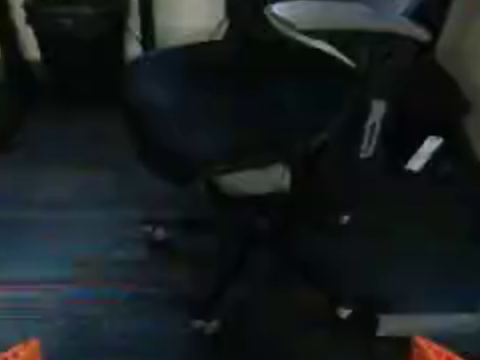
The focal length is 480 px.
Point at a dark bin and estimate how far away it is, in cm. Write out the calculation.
Location: (81, 43)
Opposite edges: (39, 44), (125, 44)
Span in pixels = 125 - 39 = 86 px
True span: about 32.5 cm
Distance from the camera = focal length * true span / span in pixels = 480 * 32.5 / 86 = 181.4 cm
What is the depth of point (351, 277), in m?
1.35
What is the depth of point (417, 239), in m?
1.49
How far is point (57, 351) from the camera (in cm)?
114.9
